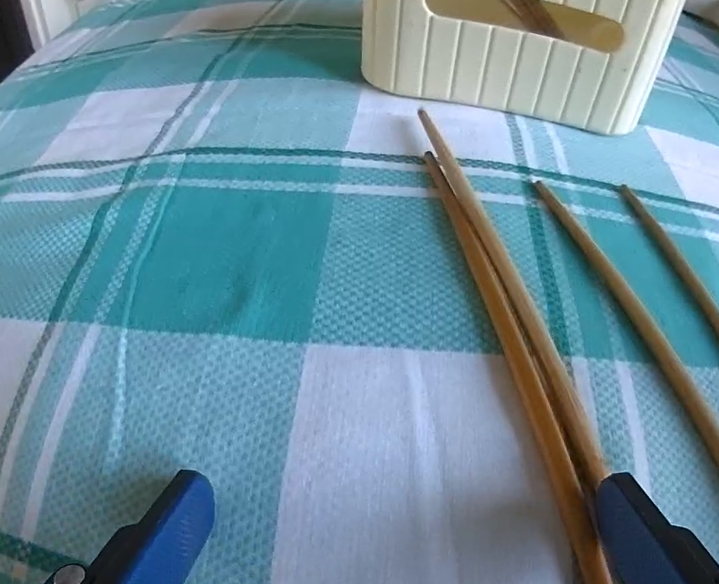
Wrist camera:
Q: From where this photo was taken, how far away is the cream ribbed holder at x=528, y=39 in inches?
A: 7.7 in
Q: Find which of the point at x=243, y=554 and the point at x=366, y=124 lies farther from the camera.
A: the point at x=366, y=124
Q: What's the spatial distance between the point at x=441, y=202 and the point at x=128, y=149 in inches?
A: 6.2 in
